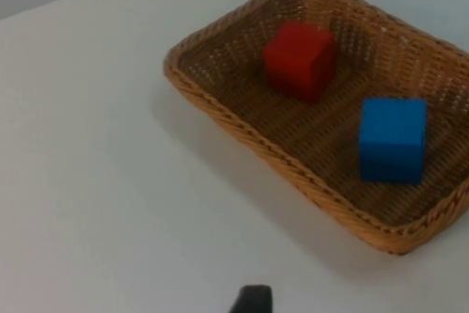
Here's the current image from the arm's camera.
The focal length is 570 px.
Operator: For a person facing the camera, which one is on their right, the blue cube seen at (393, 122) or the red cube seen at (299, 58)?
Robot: The red cube
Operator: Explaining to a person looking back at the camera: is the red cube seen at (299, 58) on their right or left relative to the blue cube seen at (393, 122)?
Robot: Right
